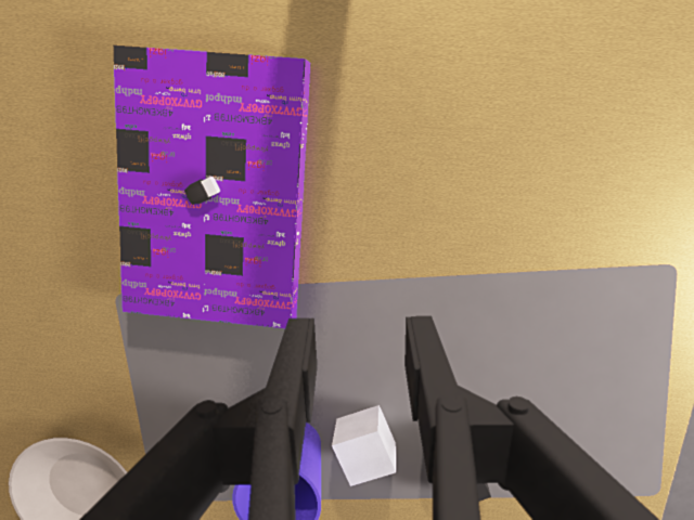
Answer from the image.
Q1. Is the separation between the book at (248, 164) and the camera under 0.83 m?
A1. yes

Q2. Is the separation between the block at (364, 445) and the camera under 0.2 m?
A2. no

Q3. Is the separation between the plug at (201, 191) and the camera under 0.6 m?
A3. yes

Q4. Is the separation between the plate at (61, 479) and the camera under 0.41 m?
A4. no

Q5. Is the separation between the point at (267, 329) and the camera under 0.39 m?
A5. no

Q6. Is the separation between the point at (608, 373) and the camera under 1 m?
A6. yes

